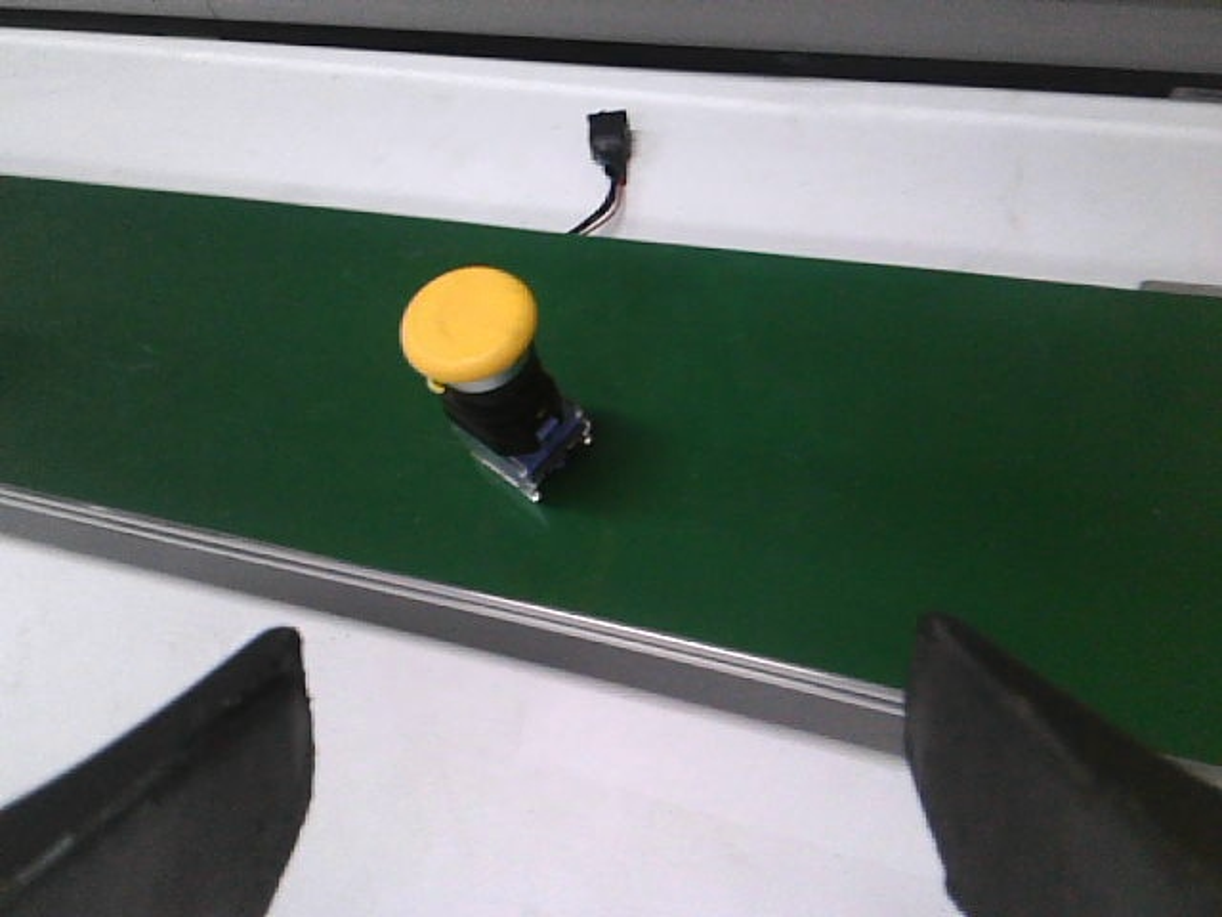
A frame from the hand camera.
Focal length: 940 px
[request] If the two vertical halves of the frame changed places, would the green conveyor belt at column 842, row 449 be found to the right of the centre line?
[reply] no
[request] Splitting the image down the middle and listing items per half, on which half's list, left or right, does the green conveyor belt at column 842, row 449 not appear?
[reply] left
